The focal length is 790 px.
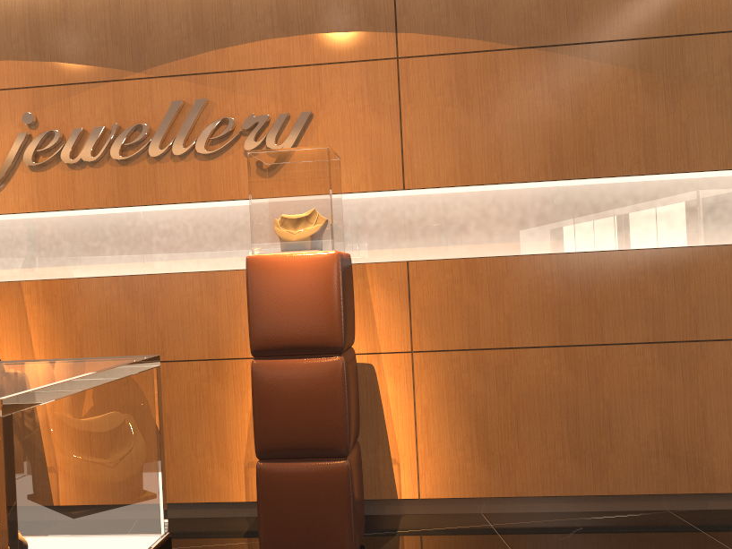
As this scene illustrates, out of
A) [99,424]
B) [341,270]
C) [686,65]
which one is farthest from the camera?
[686,65]

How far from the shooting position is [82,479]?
1282mm

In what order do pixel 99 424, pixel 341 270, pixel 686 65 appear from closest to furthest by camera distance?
1. pixel 99 424
2. pixel 341 270
3. pixel 686 65

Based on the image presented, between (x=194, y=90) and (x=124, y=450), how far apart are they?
3.50 m

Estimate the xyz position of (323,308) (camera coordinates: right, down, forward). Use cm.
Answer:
(-20, 16, 371)

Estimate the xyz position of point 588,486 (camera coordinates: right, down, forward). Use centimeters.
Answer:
(123, 117, 440)

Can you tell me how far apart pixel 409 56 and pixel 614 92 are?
114 cm

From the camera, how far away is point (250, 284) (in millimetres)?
3757

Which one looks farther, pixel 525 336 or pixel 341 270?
pixel 525 336

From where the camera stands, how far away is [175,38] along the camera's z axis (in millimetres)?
4625

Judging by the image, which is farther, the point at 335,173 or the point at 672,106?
the point at 672,106

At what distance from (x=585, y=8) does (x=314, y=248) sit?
2.08 m

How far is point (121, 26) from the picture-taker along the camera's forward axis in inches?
183

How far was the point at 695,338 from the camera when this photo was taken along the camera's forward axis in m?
4.34

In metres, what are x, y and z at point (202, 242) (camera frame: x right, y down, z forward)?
(-0.95, -0.19, 4.61)

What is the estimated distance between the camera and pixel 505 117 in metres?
4.44

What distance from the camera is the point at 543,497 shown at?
4476 millimetres

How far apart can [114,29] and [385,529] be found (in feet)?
10.7

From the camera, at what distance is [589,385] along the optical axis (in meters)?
4.40

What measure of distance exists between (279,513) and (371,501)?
3.14 feet

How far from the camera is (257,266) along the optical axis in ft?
12.3

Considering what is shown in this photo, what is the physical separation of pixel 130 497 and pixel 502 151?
3.39 m

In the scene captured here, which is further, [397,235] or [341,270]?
[397,235]
